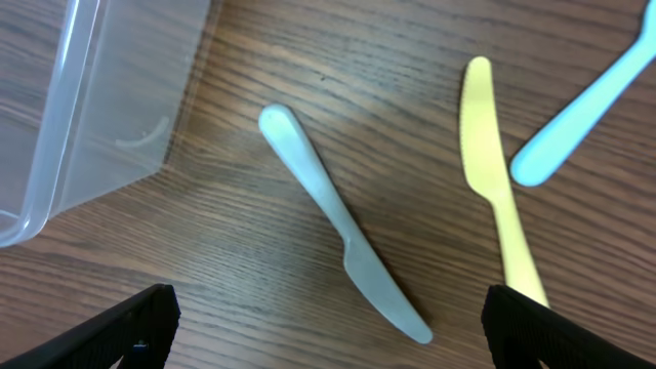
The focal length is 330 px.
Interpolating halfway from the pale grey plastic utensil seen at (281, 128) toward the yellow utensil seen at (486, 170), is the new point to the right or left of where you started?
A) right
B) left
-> A
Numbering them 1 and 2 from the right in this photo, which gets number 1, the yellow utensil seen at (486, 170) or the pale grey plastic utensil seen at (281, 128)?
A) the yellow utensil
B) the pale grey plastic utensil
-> A
